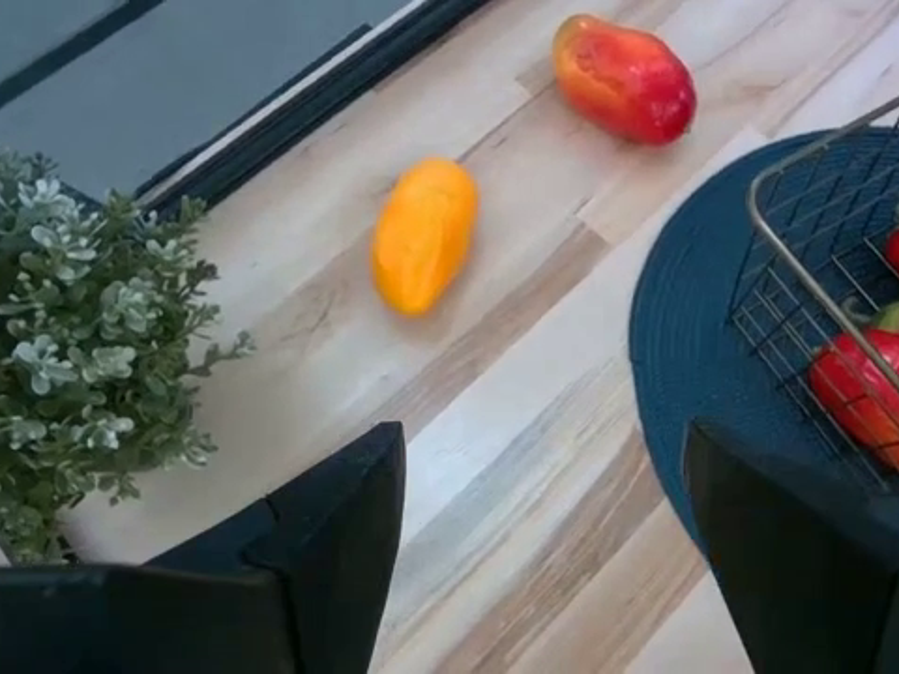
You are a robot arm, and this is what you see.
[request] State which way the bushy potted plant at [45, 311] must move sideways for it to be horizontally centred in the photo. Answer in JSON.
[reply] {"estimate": "right"}
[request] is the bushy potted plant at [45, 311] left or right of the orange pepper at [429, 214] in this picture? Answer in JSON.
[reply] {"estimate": "left"}
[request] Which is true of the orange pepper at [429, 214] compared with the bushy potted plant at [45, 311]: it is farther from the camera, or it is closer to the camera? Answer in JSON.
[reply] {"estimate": "farther"}
